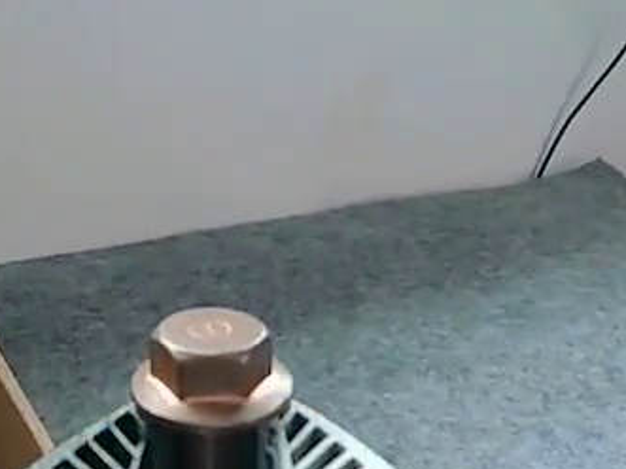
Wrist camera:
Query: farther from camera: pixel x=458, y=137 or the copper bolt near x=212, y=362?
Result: Pixel x=458, y=137.
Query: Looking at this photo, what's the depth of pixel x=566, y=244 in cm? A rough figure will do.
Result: About 64 centimetres.
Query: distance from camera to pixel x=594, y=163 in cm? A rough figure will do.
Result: About 78 centimetres.
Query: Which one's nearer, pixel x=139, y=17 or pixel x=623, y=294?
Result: Pixel x=139, y=17.
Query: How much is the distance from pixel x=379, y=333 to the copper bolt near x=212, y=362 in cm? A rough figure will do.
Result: About 39 centimetres.
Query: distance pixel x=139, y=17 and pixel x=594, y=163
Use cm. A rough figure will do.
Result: About 47 centimetres.
